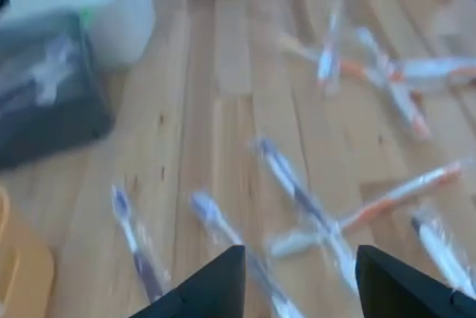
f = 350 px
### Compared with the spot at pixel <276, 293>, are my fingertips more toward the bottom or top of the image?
top

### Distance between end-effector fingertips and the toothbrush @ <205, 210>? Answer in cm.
20.5cm

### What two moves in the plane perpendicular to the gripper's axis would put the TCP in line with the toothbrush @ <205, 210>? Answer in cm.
left: 7.0cm; down: 5.7cm

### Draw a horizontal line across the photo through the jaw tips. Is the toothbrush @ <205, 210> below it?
no

